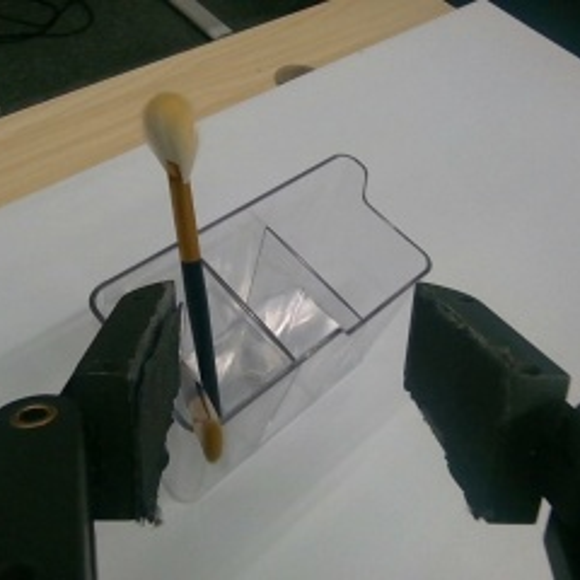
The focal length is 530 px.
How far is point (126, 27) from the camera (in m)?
1.512
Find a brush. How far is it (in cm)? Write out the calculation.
Pixel: (167, 119)
Edge pixels: (164, 92), (222, 450)
Span in the image = √((222 - 164)² + (450 - 92)²) = 363 px
Physical span ≈ 10.9 cm
Depth = focal length × physical span / span in the image = 530 × 10.9 / 363 = 15.9 cm
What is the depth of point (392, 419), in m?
0.271
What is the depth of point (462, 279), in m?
0.330
